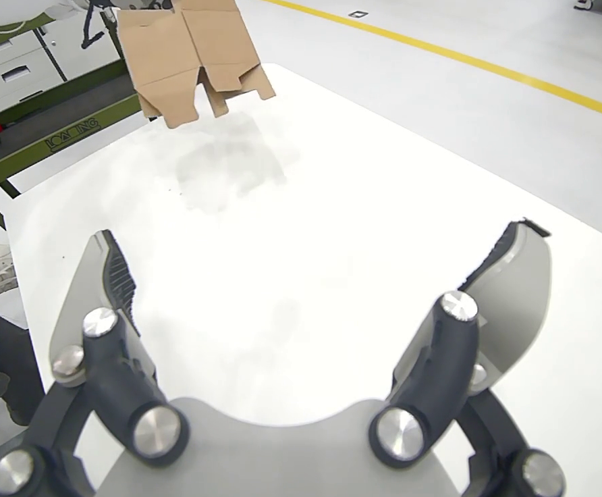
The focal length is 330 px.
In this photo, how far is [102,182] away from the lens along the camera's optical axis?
0.512 meters

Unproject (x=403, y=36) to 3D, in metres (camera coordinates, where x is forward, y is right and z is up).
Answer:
(2.008, 0.674, 1.405)

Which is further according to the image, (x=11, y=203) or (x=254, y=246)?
(x=11, y=203)

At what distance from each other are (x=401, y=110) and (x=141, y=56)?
144.8 centimetres

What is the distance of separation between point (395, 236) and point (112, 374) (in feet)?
1.218

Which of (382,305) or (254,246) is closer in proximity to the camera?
(382,305)

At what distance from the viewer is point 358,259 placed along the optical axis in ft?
1.294

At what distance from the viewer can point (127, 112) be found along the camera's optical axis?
0.926 m

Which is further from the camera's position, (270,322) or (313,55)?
(313,55)

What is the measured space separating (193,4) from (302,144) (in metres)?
0.246

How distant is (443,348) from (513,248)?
0.033m

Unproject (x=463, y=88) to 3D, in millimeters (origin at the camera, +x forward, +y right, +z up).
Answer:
(1607, 846, 827)

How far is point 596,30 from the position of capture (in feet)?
6.188

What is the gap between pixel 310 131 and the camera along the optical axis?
534 mm

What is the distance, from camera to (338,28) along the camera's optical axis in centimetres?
216.3

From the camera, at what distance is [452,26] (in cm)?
203.1

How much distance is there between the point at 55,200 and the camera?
19.61 inches

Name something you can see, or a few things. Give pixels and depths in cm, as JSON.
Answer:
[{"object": "green cart", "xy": [7, 124], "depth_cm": 90.6}, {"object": "carton", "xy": [189, 46], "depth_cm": 36.0}]
